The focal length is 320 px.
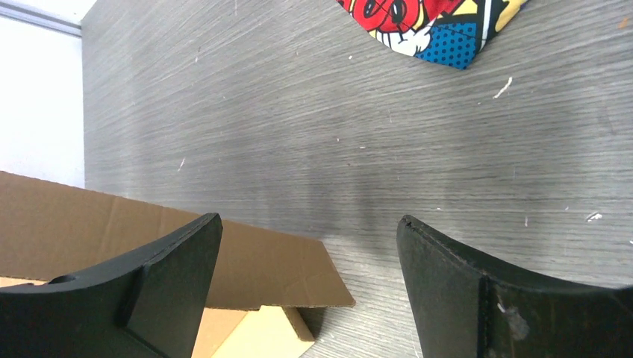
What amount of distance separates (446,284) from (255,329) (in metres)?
0.243

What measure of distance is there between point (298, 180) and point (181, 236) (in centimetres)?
15.3

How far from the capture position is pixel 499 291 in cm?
6.8

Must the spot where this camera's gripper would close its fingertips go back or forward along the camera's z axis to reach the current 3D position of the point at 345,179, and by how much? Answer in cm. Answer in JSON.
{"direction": "forward", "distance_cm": 8.0}

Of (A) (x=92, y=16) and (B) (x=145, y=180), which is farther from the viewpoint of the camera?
(A) (x=92, y=16)

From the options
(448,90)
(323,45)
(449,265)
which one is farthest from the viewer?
(323,45)

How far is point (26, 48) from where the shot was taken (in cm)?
66.5

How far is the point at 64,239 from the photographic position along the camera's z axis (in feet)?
0.451

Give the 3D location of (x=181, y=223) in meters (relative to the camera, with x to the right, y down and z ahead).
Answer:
(-0.073, 0.023, 0.180)

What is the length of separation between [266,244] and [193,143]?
21.1 cm

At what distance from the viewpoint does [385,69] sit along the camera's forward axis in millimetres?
207

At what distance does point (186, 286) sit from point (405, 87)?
164 mm

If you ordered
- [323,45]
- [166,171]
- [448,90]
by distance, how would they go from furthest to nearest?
1. [166,171]
2. [323,45]
3. [448,90]

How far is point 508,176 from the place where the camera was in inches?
6.38

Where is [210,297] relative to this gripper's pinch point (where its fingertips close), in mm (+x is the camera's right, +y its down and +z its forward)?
(-46, 36, 3)

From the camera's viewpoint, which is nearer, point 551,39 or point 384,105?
point 551,39

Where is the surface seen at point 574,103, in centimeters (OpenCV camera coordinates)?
(11.9, -3.6, 14.5)

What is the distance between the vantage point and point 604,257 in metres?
0.139

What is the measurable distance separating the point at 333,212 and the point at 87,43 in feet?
2.280

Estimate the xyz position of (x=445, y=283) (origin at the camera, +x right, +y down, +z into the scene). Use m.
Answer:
(0.040, 0.030, 0.096)

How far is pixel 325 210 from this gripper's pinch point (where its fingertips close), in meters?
0.094

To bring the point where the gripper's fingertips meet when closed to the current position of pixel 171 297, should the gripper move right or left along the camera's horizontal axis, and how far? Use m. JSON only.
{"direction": "left", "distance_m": 0.040}

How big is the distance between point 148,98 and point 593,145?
0.480 meters

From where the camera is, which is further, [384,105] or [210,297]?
[384,105]

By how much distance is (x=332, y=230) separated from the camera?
0.779 ft

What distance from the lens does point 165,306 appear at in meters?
0.095

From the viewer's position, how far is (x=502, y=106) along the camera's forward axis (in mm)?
163
